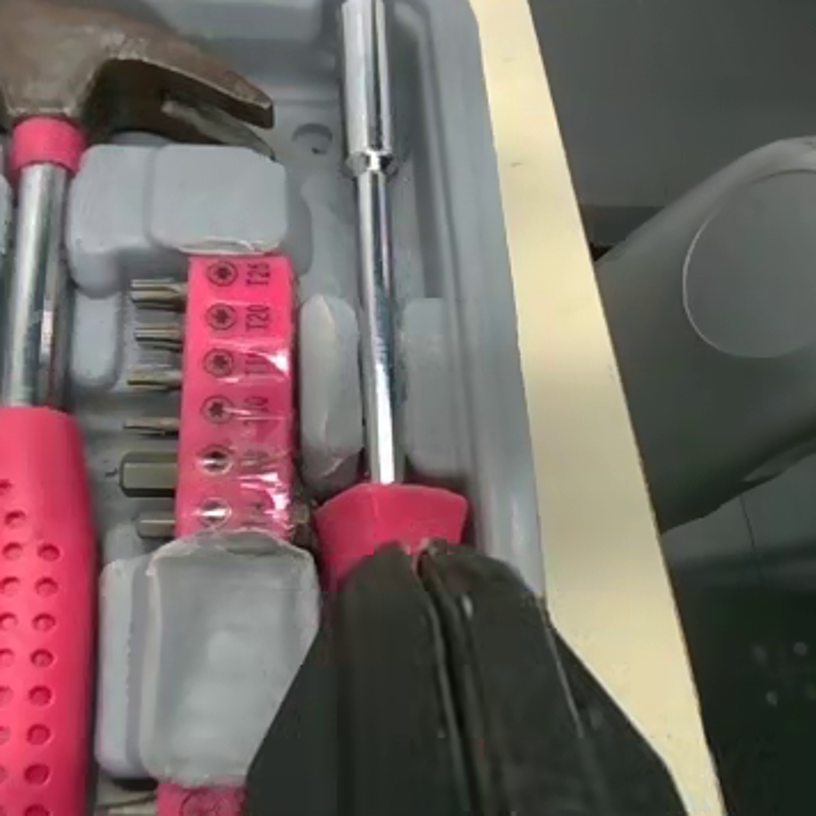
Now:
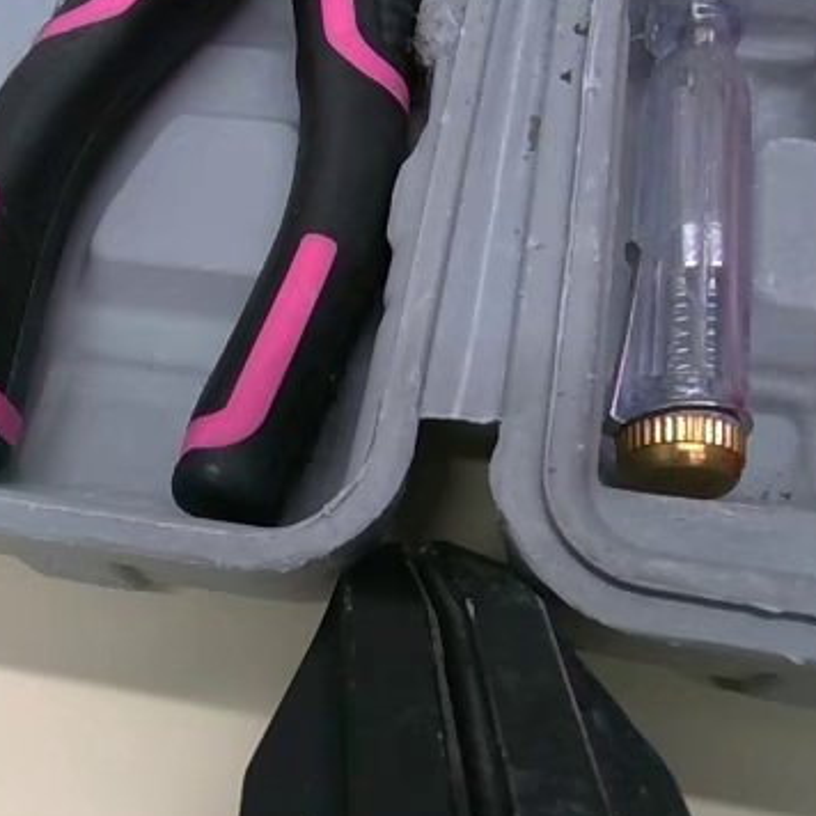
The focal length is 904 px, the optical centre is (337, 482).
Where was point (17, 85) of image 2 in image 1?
out of view
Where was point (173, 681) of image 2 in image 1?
out of view
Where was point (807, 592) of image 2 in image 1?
out of view
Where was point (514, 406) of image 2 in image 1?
out of view
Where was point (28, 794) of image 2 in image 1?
out of view
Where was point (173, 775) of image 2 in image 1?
out of view
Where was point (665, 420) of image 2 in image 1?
out of view
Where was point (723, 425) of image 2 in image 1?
out of view
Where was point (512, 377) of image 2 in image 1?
out of view
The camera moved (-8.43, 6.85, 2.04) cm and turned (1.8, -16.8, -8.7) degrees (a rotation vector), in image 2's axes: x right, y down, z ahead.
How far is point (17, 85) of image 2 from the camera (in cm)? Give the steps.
Same point in image 1: out of view, so can't triangulate
Depth by eye ≈ 11.2 cm
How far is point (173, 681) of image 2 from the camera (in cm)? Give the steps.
Same point in image 1: out of view, so can't triangulate
Depth by eye ≈ 9.6 cm
